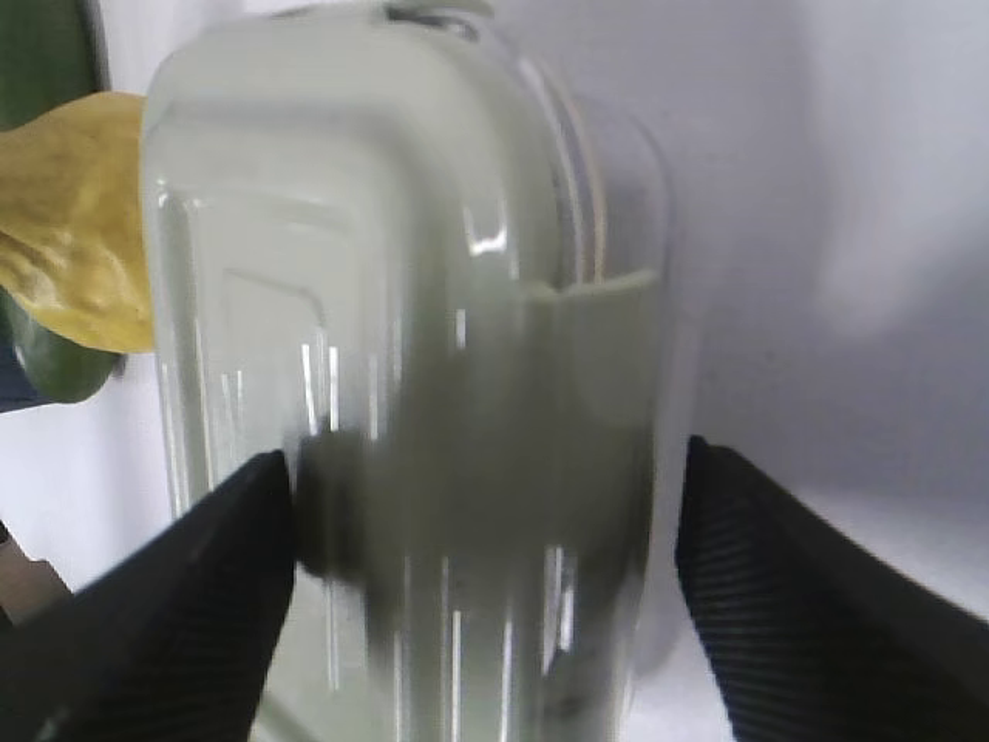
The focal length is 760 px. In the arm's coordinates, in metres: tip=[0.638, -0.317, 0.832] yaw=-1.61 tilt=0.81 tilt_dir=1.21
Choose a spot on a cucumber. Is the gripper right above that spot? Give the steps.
Cucumber: pixel (47, 53)
Going straight down, the gripper lands at: (490, 501)
Offset right in the image ≈ -0.244 m
Offset up in the image ≈ 0.099 m
Image right, in the arm's axes = (cos(yaw), sin(yaw)) = (cos(-1.61), sin(-1.61)) = (-0.039, -0.999)
Image up, in the arm's axes = (-sin(yaw), cos(yaw)) = (0.999, -0.039)
Move = offset right × image right + offset up × image up = -0.244 × (-0.039, -0.999) + 0.099 × (0.999, -0.039) = (0.108, 0.240) m
New position = tip + move = (0.638, -0.317) + (0.108, 0.240) = (0.746, -0.077) m
Length of the move = √(0.108² + 0.240²) = 0.263 m
Lined up (within 0.02 m)? 0.263 ≥ 0.02, so no
